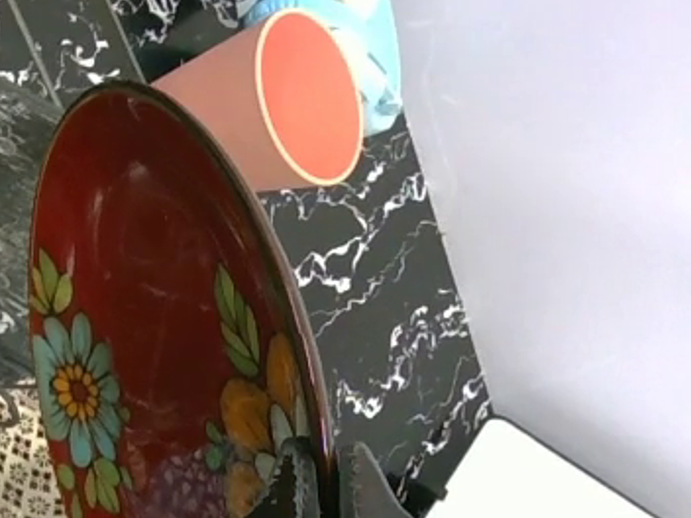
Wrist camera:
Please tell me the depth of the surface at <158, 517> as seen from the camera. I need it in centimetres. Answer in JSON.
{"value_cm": 20.6}
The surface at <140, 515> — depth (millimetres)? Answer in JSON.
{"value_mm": 210}
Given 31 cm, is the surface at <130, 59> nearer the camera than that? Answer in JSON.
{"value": false}
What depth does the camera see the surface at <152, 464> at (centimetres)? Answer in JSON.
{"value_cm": 20.6}
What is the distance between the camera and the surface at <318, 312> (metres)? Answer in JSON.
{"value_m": 0.595}
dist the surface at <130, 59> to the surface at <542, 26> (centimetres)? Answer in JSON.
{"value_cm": 34.9}
